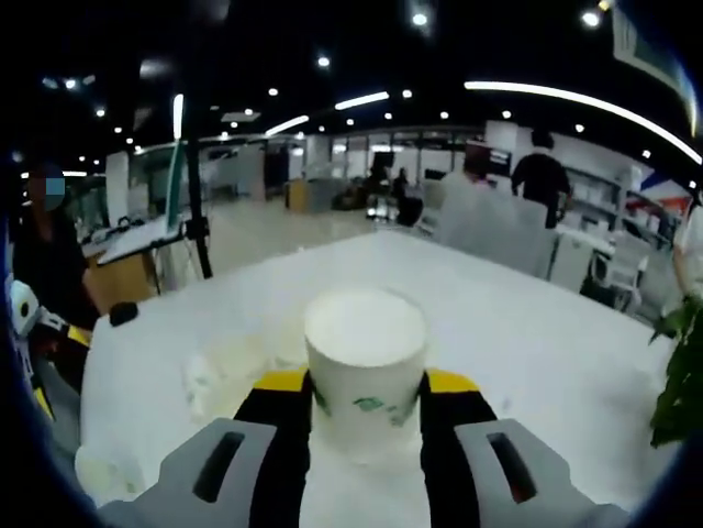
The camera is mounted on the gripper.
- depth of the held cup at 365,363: 72 millimeters
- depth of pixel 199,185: 553 millimeters
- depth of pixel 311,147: 5205 millimeters
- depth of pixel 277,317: 436 millimeters
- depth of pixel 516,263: 725 millimeters
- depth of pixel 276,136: 5006 millimeters
